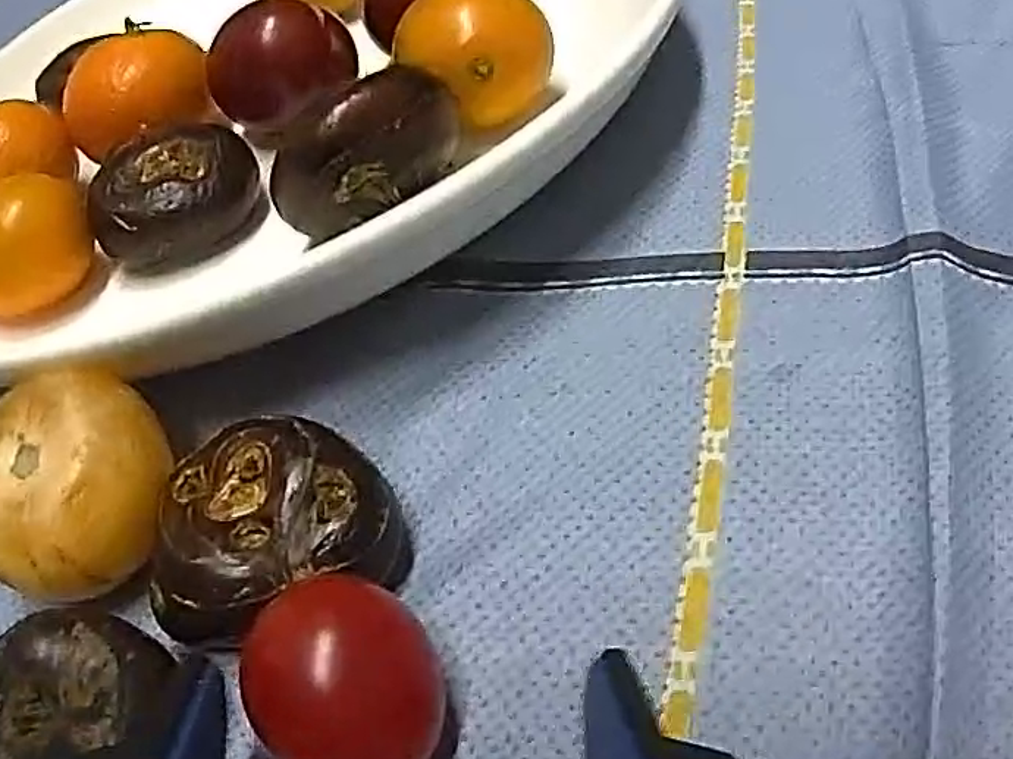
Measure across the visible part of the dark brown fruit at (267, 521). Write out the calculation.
Real span ~ 4.1 cm
Endpoints: (151, 564), (384, 478)
Span in the image = sqrt((384 - 151)**2 + (564 - 478)**2) = 248 px
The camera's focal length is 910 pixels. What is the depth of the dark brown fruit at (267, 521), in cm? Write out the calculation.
Depth = focal length * real span / span in the image = 910 * 4.1 / 248 = 15.0 cm
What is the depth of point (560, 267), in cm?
18.5
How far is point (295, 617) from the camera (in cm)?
12.0
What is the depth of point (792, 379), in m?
0.15
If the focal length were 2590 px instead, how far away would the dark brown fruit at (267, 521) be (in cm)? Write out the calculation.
Depth = focal length * real span / span in the image = 2590 * 4.1 / 248 = 42.8 cm
